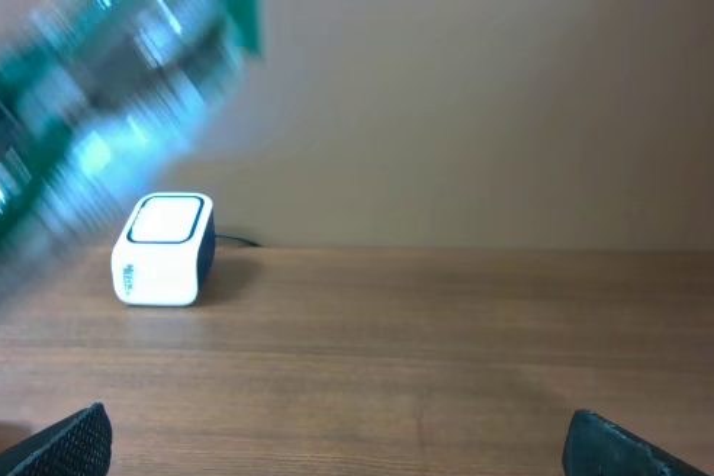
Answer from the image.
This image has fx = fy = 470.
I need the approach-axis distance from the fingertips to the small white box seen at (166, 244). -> 377 mm
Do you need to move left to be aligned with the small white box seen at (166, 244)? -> yep
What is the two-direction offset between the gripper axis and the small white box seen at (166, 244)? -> left 181 mm, then down 117 mm
